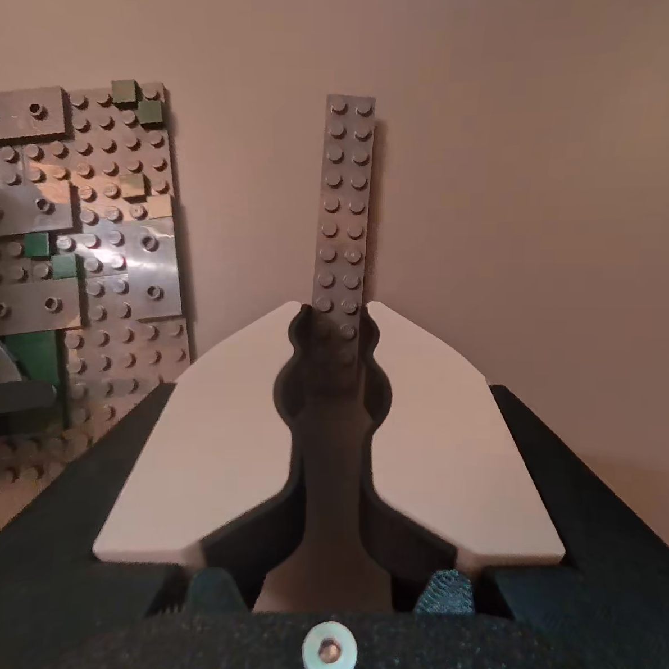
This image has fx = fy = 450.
Find the real distance, not the image one, between the spot at pixel (x=145, y=122) and the spot at pixel (x=512, y=480). Report lengths in inches.
Answer:
Close to 6.0 inches.
How far away from the viewer does the spot at pixel (x=199, y=282) sit? Report lengths in inches.
Answer:
I'd say 6.0 inches.
Please estimate how far the spot at pixel (x=139, y=81) lies from the spot at pixel (x=627, y=194). Report lengths in inches.
Answer:
Estimated: 6.8 inches.
From this vantage point, how far off is the spot at pixel (x=375, y=203)? Report lengths in inches.
Answer:
6.1 inches or so.
Can you measure the spot at pixel (x=375, y=203) to the spot at pixel (x=199, y=282)? Report lengths in inches.
Answer:
About 2.6 inches, straight-line.
Give me the range from the camera to the spot at pixel (x=512, y=480). Report lengths in inches.
Answer:
The spot at pixel (x=512, y=480) sits about 2.9 inches away.
Guess how far the spot at pixel (x=627, y=194) is from the lens. Report lengths in inches.
Answer:
6.1 inches.
